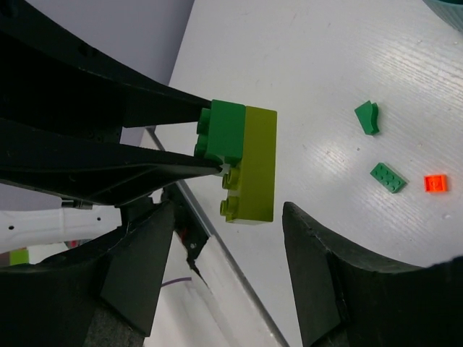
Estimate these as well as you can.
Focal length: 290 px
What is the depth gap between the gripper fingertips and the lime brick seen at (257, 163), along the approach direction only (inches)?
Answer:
0.8 inches more.
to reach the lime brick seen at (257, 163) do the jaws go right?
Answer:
Yes
